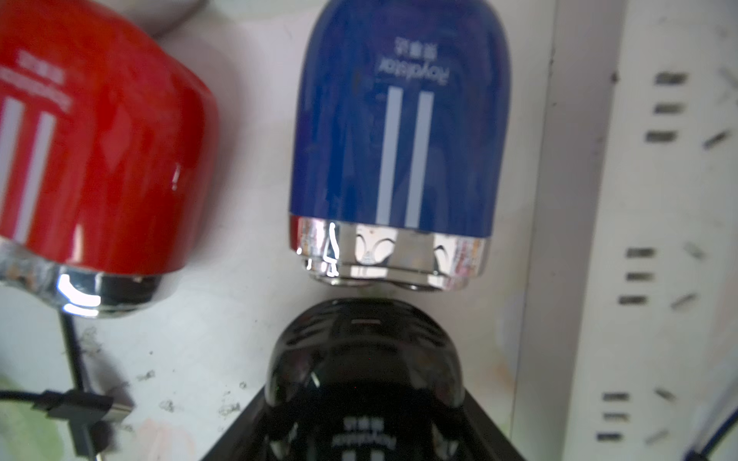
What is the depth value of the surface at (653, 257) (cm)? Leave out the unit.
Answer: 7.0
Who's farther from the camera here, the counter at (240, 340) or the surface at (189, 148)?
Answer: counter at (240, 340)
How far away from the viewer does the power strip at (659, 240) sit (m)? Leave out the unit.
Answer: 0.070
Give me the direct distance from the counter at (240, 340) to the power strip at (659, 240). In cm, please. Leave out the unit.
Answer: 13.4
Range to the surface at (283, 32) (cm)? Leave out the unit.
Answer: 7.9
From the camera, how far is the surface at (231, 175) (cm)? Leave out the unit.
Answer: 8.5
